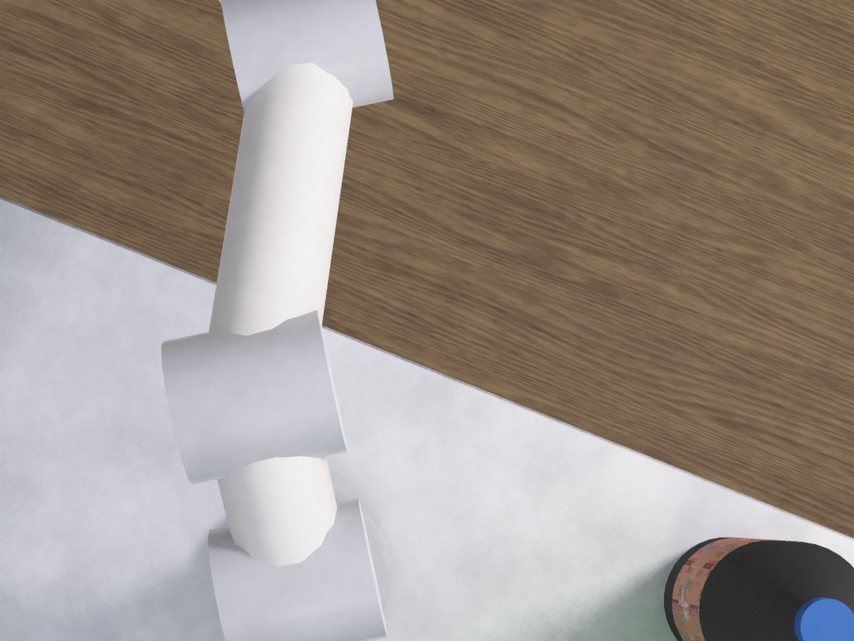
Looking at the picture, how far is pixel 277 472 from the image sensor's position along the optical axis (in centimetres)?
106.5

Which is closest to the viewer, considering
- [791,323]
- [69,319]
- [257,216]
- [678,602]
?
[257,216]

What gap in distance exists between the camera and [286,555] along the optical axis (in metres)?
1.080

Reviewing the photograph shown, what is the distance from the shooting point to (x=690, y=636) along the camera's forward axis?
1.208m

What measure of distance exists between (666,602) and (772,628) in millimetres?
261

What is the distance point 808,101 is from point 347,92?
1250mm

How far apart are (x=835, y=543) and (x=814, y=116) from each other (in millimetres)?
1054

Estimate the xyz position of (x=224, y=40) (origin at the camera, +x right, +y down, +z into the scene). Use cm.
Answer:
(-24.4, -33.6, 226.7)

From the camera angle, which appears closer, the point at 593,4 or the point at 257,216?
the point at 257,216

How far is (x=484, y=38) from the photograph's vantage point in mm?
2272

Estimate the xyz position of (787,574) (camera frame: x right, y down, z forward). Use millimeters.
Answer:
(200, 141, 1047)

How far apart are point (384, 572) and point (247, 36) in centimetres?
37.8

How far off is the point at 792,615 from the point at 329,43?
0.424 metres

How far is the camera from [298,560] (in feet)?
3.547

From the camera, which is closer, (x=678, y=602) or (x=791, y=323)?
(x=678, y=602)

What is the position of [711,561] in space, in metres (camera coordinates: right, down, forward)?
(0.178, 0.151, 1.178)

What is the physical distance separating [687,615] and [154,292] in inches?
16.97

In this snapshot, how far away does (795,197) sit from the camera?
7.406 feet

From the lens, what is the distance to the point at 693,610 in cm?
117.2

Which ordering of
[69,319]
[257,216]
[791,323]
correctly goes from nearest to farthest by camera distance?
1. [257,216]
2. [69,319]
3. [791,323]

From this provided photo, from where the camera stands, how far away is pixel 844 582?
1.050 metres

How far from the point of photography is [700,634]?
1.158 m

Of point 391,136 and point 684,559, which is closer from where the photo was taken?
point 684,559
